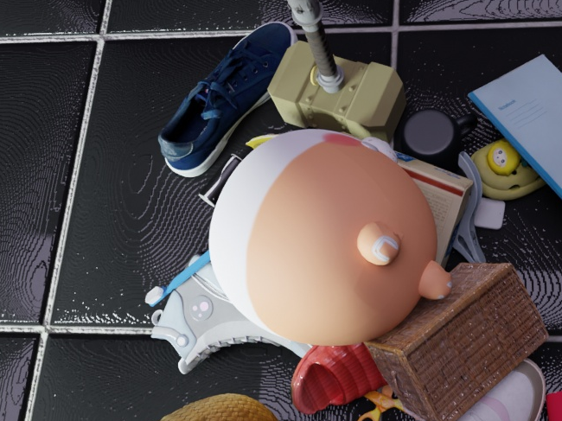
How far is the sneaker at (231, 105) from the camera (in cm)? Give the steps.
Opposite edges: (290, 26), (169, 167)
Actual size across the line of sight ~ 28.3 cm
Size in pixels = sqrt((290 - 169)**2 + (167 - 26)**2) = 186 px
Focal length ~ 790 px
Depth = focal length * actual size / size in pixels = 790 * 28.3 / 186 = 120.2 cm
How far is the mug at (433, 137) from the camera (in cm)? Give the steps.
Opposite edges: (401, 125), (461, 148)
Actual size across the line of sight ~ 9.3 cm
Size in pixels = sqrt((461 - 401)**2 + (148 - 125)**2) = 64 px
Depth = focal length * actual size / size in pixels = 790 * 9.3 / 64 = 114.8 cm
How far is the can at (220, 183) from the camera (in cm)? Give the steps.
Opposite edges: (234, 153), (205, 203)
Actual size across the line of sight ~ 8.7 cm
Size in pixels = sqrt((234 - 205)**2 + (203 - 153)**2) = 58 px
Depth = focal length * actual size / size in pixels = 790 * 8.7 / 58 = 118.5 cm
